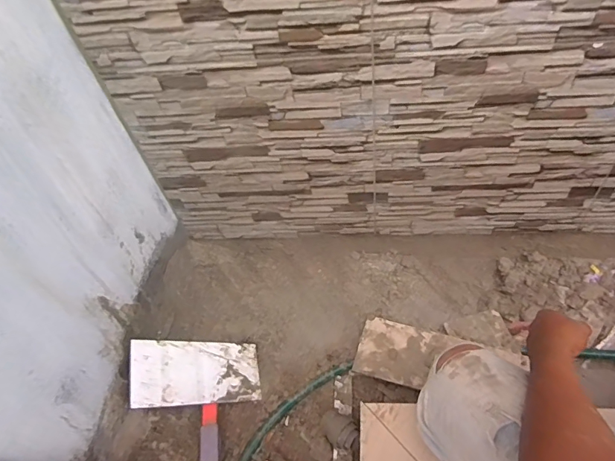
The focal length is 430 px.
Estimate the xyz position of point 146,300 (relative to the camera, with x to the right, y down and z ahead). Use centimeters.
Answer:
(-28.3, 12.6, 78.3)

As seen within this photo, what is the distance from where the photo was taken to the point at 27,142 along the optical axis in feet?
1.759

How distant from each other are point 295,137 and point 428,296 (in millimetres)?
453

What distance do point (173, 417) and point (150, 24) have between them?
63.8cm

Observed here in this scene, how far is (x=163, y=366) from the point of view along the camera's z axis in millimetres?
737

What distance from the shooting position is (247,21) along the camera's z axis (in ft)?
1.895

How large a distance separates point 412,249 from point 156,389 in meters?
0.576

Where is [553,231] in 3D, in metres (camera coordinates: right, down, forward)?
(0.488, 0.002, 0.824)

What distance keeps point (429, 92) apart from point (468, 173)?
18.0cm

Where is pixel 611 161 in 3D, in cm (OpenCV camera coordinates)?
(50.6, -11.3, 69.0)

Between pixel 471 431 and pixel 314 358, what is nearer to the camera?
pixel 471 431

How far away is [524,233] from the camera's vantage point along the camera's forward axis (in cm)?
84.2

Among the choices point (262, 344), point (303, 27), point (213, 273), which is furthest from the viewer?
point (213, 273)

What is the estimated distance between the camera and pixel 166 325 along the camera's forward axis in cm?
83.5

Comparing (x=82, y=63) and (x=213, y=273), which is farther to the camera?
(x=213, y=273)

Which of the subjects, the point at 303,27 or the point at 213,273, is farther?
the point at 213,273

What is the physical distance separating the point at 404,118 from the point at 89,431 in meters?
0.647

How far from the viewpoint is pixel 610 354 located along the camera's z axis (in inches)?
30.37

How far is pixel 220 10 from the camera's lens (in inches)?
22.47

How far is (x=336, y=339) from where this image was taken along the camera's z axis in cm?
87.8

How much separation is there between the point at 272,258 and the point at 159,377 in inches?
14.06

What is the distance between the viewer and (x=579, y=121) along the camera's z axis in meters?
0.640

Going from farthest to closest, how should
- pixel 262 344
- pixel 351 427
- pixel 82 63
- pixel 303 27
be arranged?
1. pixel 262 344
2. pixel 351 427
3. pixel 82 63
4. pixel 303 27
